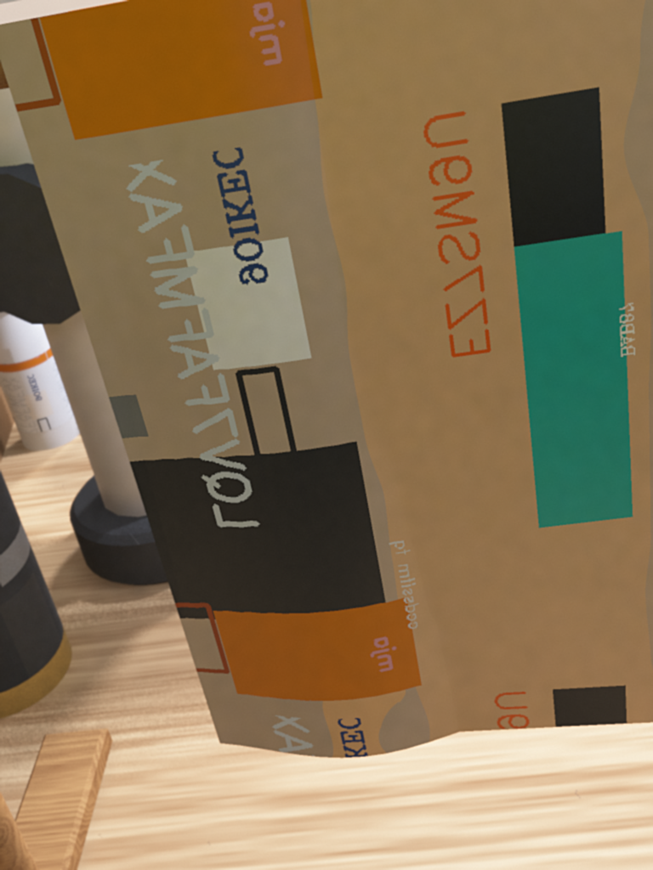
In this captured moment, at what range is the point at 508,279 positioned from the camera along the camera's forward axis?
24.6cm

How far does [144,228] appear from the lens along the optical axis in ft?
0.801

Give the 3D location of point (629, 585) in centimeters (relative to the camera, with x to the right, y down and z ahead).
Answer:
(8.5, 4.2, 28.7)

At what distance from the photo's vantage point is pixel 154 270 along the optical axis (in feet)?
0.818

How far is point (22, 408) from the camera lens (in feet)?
2.308

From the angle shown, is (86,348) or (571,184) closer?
(571,184)

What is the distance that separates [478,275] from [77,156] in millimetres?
98

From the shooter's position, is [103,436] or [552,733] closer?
[552,733]

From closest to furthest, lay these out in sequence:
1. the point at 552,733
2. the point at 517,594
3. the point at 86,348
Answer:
the point at 517,594 → the point at 552,733 → the point at 86,348

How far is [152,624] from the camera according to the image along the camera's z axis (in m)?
0.536

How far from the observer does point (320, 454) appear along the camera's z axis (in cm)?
27.0

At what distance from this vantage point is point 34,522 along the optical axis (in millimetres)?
641

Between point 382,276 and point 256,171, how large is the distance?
0.039 meters

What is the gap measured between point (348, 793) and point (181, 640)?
0.137m

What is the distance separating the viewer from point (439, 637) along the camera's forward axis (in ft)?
0.992

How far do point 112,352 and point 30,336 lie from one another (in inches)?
17.56

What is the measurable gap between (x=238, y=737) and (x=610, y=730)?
176 millimetres

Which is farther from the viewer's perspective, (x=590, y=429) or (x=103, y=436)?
(x=103, y=436)

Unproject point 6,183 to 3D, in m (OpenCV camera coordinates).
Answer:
(-0.142, -0.112, 0.455)

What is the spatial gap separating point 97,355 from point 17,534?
0.240 m

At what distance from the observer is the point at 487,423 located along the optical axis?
0.867 feet

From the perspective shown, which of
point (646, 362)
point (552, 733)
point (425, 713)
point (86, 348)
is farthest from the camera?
point (86, 348)

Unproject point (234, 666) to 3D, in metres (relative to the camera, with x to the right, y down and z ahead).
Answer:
(-0.028, 0.071, 0.314)
